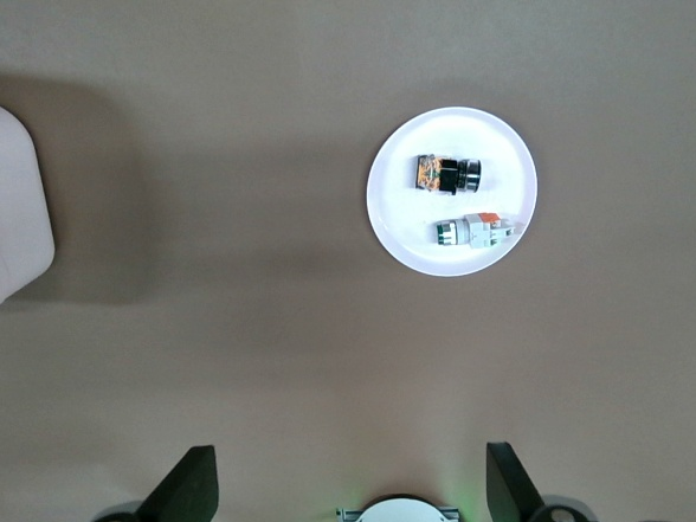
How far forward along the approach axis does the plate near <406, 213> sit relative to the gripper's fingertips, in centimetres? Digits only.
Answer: 36.2
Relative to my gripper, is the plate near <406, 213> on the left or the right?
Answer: right
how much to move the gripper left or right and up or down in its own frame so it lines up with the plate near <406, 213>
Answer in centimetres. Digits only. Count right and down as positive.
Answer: 4.2, -9.9
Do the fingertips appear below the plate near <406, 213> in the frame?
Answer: yes
